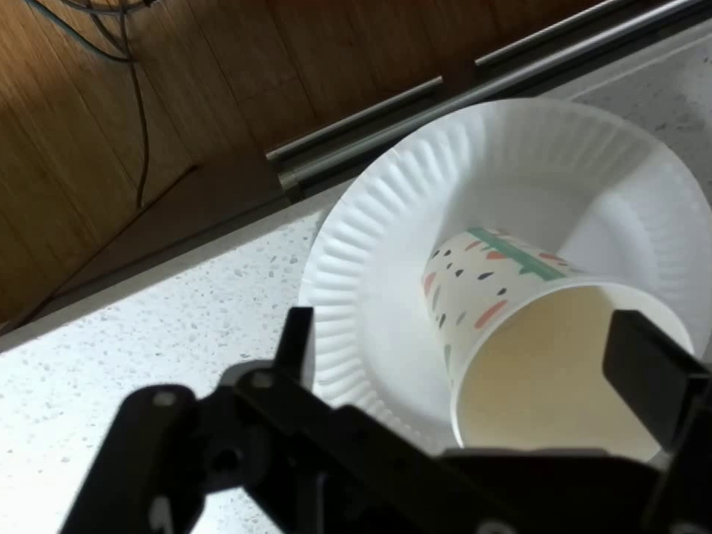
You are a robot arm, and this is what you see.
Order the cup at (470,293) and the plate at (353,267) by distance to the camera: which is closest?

The cup.

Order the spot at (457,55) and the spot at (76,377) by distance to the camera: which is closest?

The spot at (76,377).

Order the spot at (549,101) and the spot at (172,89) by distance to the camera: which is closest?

The spot at (549,101).

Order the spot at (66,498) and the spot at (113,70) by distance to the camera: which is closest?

The spot at (66,498).

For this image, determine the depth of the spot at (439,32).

Roughly 41.9 inches.

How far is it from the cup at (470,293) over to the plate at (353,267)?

Roughly 3.4 inches.

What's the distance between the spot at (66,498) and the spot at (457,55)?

Roughly 40.1 inches.

